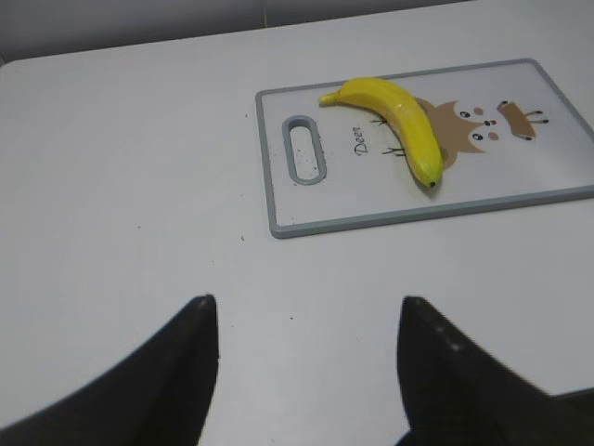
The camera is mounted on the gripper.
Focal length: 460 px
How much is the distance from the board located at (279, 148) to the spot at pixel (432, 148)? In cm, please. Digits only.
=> 16.6
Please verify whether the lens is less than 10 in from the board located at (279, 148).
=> no
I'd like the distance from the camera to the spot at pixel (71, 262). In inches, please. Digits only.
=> 17.2
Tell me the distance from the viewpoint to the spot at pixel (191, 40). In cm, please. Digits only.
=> 67.7
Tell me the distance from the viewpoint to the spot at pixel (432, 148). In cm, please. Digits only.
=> 45.9
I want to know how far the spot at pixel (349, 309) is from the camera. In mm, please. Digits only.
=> 393
